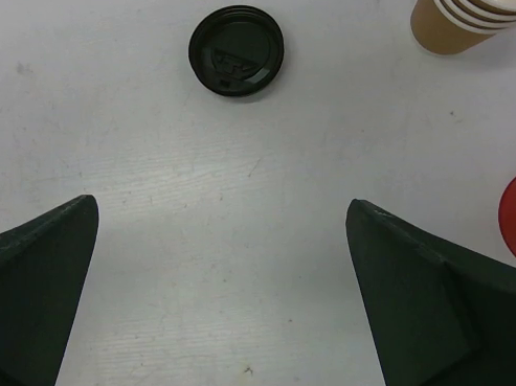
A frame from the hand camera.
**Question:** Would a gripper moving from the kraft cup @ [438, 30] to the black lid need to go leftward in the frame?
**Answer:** Yes

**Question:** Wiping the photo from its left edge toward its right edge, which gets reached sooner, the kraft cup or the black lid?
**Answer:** The black lid

